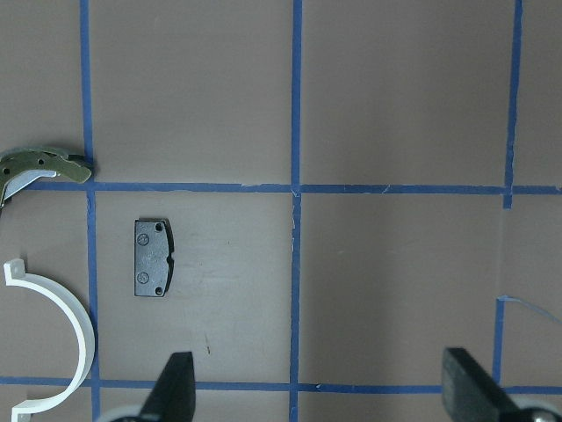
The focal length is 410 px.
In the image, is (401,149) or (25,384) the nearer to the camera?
(401,149)

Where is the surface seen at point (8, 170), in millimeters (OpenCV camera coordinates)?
(-308, -48, 455)

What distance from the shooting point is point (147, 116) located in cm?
46.6

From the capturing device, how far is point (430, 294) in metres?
0.48

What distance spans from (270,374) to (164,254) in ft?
0.62

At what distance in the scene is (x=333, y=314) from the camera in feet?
1.58

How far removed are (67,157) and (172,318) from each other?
217 millimetres

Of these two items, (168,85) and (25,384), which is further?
(25,384)

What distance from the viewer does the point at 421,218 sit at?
471 millimetres

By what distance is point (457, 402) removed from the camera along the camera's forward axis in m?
0.13

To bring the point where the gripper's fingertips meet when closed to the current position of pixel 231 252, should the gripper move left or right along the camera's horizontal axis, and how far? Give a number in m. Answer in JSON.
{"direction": "left", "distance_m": 0.073}

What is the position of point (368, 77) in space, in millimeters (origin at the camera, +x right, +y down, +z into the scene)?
(96, -152, 458)

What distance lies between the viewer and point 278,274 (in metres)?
0.48

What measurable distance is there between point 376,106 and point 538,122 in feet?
0.60

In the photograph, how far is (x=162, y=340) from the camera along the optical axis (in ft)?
1.60

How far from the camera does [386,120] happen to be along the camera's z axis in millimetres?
462

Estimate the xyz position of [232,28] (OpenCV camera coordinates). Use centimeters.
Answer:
(-5.7, -20.6, 45.5)

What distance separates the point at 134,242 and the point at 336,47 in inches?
12.54

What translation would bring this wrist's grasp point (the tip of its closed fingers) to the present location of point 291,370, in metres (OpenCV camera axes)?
(-0.002, 0.132, 0.329)

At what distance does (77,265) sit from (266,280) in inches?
8.84

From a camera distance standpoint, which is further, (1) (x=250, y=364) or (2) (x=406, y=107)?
(1) (x=250, y=364)

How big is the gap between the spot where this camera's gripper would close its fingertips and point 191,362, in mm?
48

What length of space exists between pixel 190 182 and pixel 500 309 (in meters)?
0.39

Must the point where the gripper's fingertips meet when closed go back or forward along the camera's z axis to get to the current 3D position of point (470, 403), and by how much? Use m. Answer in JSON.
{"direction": "back", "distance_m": 0.037}

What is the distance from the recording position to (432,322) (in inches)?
18.95
